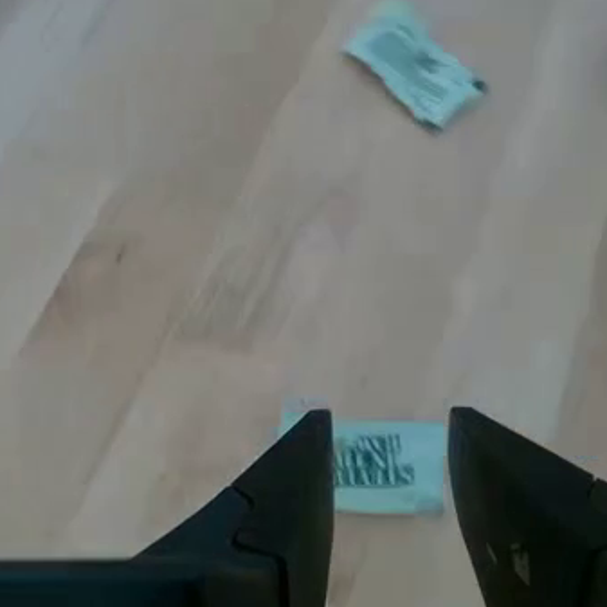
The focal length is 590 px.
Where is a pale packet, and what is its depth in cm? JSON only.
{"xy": [373, 471], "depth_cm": 18.9}
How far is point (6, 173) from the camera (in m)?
0.23
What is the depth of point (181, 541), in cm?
6.1
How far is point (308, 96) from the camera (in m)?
0.24
